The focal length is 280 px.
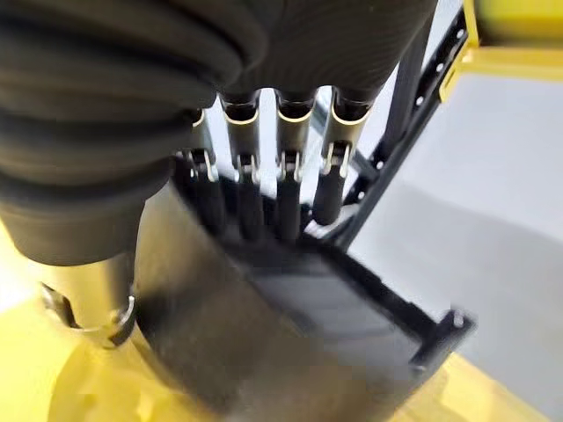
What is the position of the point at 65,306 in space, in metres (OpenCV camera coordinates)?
(-0.075, 0.031, 0.104)

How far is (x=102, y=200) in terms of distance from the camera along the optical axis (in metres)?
0.064

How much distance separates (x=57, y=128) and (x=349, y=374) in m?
0.111

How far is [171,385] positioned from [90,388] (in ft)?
0.150

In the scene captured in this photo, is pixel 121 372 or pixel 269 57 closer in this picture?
pixel 269 57

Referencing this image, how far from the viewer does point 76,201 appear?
61 mm

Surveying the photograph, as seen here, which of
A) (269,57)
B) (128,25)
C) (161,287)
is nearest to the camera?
(128,25)

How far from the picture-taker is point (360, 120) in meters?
0.112

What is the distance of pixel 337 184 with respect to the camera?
0.126 m

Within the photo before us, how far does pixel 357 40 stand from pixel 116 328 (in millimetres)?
135

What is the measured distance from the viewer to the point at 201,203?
0.405 feet

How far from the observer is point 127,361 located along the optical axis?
0.508 feet

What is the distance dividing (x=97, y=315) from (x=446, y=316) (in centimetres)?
15.0

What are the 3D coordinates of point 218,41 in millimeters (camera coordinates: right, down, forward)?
(-9, -33, 50)

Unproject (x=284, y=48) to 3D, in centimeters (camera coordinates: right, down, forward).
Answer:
(0.4, -4.1, 6.4)

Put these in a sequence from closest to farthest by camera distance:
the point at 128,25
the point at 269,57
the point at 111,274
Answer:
the point at 128,25, the point at 269,57, the point at 111,274

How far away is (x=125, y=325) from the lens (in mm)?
124

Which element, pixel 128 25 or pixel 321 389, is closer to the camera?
pixel 128 25

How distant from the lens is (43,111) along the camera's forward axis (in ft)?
0.152

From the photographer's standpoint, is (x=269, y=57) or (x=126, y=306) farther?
(x=126, y=306)

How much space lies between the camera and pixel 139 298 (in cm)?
15.0

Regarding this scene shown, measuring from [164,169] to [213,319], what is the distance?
0.246ft
